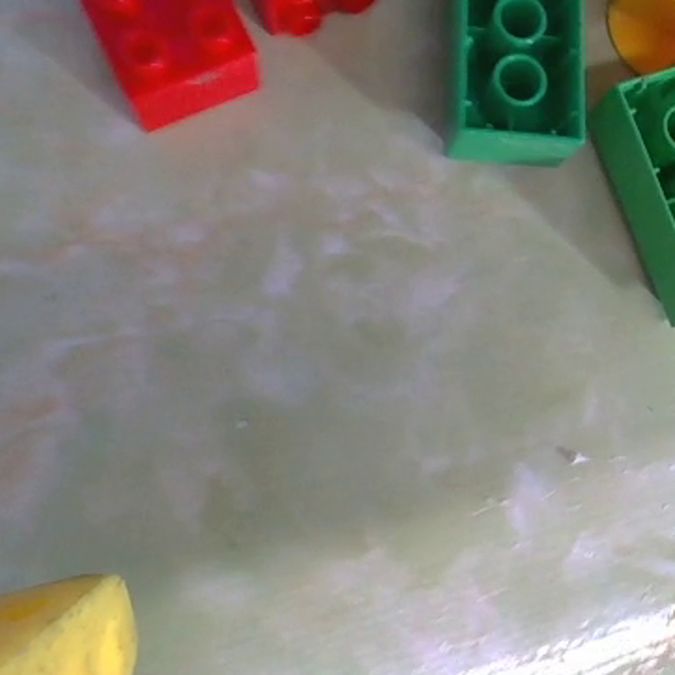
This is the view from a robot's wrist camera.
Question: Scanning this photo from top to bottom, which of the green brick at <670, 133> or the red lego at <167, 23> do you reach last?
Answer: The green brick.

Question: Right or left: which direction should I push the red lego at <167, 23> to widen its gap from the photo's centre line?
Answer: Left.

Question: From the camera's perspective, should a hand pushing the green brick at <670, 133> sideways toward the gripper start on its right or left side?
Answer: Right.

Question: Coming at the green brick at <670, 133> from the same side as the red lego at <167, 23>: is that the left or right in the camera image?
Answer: Left.

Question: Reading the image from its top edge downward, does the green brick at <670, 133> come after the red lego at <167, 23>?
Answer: Yes.

